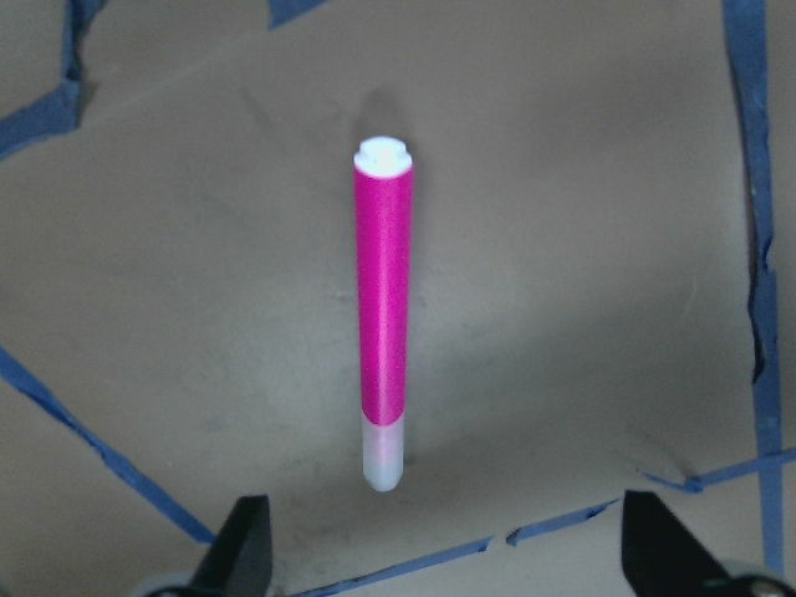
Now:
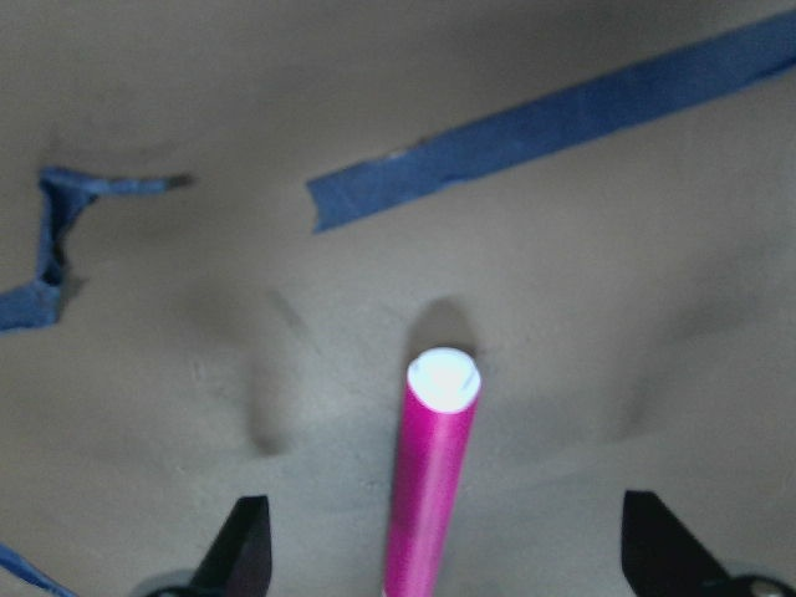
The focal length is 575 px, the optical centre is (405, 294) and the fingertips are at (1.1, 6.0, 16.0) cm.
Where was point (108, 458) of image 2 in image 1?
[122, 273]
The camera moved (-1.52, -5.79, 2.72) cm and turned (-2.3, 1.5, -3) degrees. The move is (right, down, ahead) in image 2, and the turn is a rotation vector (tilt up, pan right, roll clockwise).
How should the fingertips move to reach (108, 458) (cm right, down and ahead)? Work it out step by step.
Same point in image 1: (122, 273)
Lens distortion: small
Without the rotation = (122, 273) rotated by (2.3, -1.5, 3) degrees = (104, 234)
Parallax in y = 234 − 458 = -224 px
Pixels from centre = 234 − 294 = -60 px
Depth = (focal length × move down − pixels from centre × move ahead) ÷ parallax = (575 × (-5.79) − (-60) × 2.72) ÷ (-224) = (-3329.25 − (-163.2)) ÷ (-224) = -3166.05 ÷ (-224) = 14.1 cm
Right of the camera = (x − centre x) × depth ÷ focal length = (108 − 405) × 14.1 ÷ 575 = -7.3 cm
Down from the camera = (y − centre y) × depth ÷ focal length = (458 − 294) × 14.1 ÷ 575 = 4.0 cm
Offset = (right, down, depth) − fingertips = (-7.3, 4.0, 14.1) − (1.1, 6.0, 16.0) = (-8.4, -2.0, -1.9) cm
Would the fingertips close on that exact spot? no
